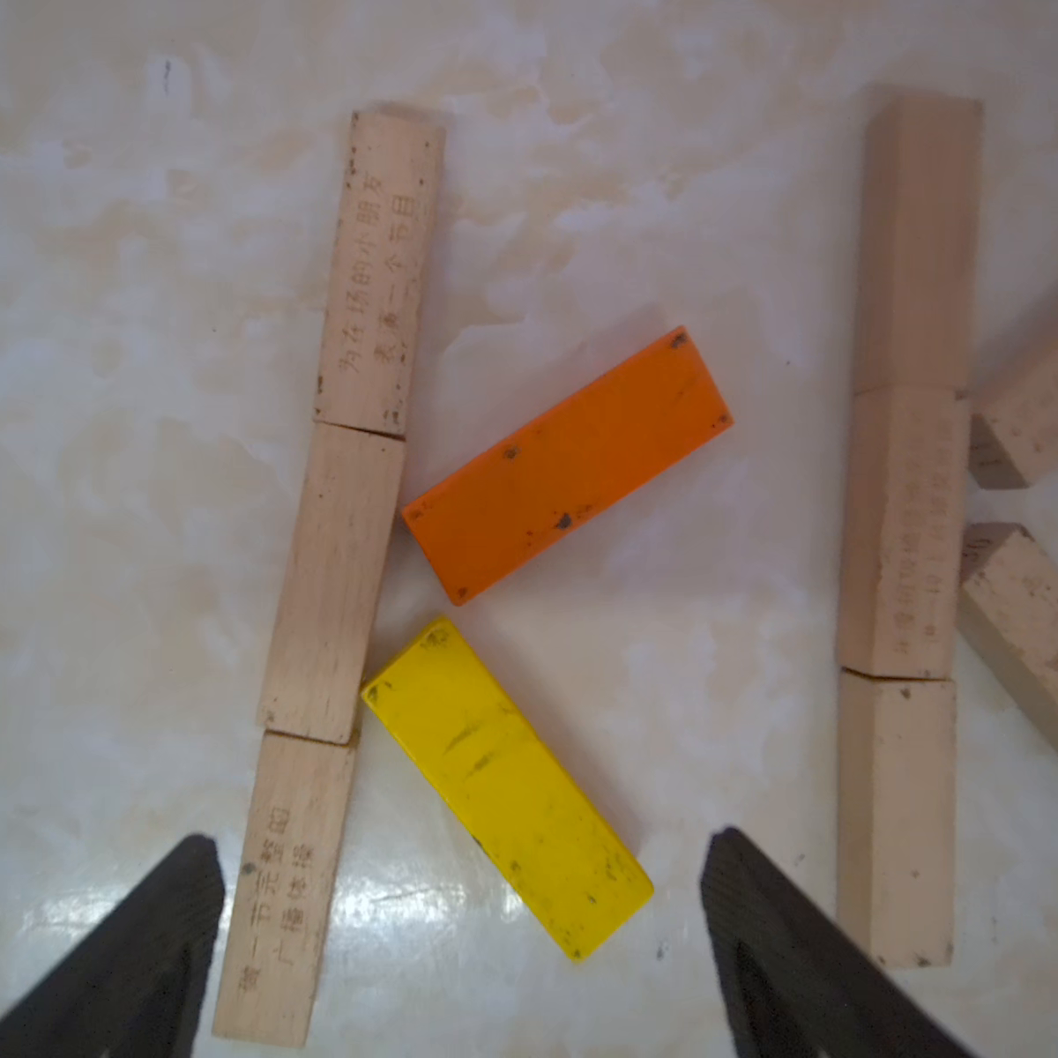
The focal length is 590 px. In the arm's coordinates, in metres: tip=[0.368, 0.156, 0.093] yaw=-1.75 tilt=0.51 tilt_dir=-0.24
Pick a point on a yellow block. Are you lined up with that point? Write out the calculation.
Yellow block: at (437, 699)
Spot straight below the gripper: (447, 749)
Error right in the image ~ -0.002 m
Error up in the image ~ 0.012 m
Image right, in the arm's axes = (cos(yaw), sin(yaw)) = (cos(-1.75), sin(-1.75)) = (-0.178, -0.984)
Image up, in the arm's axes = (-sin(yaw), cos(yaw)) = (0.984, -0.178)
Move = error right * image right + error up * image up = -0.002 * (-0.178, -0.984) + 0.012 * (0.984, -0.178) = (0.012, 0.000) m
Goal = tip + move = (0.368, 0.156) + (0.012, 0.000) = (0.380, 0.156) m
Length of the move = sqrt(0.012**2 + 0.000**2) = 0.012 m
Lined up (within 0.02 m)? 0.012 < 0.02, so yes
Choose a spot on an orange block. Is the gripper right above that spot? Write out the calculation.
Orange block: at (649, 409)
Spot straight below the gripper: (447, 749)
Error right in the image ~ 0.054 m
Error up in the image ~ 0.084 m
Image right, in the arm's axes = (cos(yaw), sin(yaw)) = (cos(-1.75), sin(-1.75)) = (-0.178, -0.984)
Image up, in the arm's axes = (-sin(yaw), cos(yaw)) = (0.984, -0.178)
Move = error right * image right + error up * image up = 0.054 * (-0.178, -0.984) + 0.084 * (0.984, -0.178) = (0.073, -0.068) m
Goal = tip + move = (0.368, 0.156) + (0.073, -0.068) = (0.441, 0.088) m
Length of the move = sqrt(0.073**2 + (-0.068)**2) = 0.100 m
Lined up (within 0.02 m)? 0.100 >= 0.02, so no
